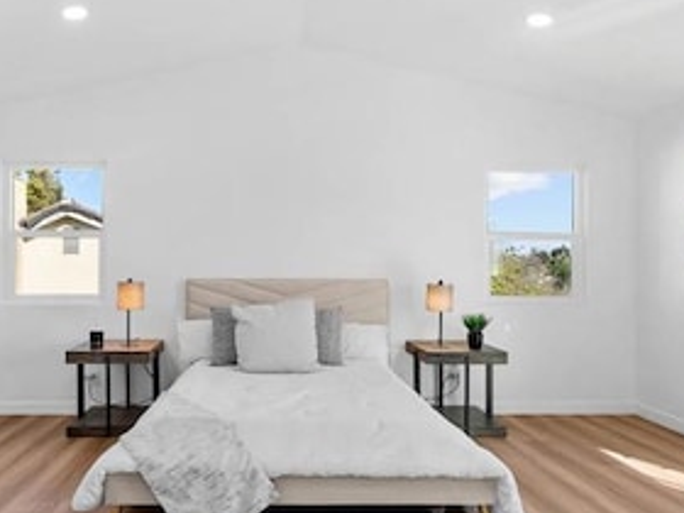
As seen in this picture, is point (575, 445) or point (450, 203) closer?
point (575, 445)

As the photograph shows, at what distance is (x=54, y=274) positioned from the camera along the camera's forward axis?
527 cm

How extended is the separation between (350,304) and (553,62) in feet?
7.35

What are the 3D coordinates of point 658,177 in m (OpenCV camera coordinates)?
(2.38, -0.59, 5.33)

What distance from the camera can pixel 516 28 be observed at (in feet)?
14.4

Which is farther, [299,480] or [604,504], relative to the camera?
[604,504]

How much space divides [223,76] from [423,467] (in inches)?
147

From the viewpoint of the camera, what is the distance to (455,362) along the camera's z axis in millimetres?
4831

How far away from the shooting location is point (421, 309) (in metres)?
5.39

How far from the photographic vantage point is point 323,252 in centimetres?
534

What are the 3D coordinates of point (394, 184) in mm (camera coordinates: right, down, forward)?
(399, -568, 5446)

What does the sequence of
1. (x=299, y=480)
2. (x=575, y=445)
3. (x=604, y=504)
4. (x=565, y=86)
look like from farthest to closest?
(x=565, y=86), (x=575, y=445), (x=604, y=504), (x=299, y=480)

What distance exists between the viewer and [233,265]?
17.3 ft

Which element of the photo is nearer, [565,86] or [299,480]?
[299,480]

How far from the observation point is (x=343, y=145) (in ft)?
17.8

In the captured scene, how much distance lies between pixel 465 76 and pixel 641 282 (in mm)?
2153

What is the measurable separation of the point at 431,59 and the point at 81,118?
9.15 feet

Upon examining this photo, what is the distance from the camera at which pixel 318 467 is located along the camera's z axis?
274 cm

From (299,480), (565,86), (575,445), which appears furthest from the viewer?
(565,86)

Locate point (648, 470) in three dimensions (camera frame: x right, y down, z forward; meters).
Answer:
(1.75, 1.24, 3.94)

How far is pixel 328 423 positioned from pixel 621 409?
139 inches

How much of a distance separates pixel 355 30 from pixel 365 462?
130 inches

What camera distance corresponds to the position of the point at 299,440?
280cm
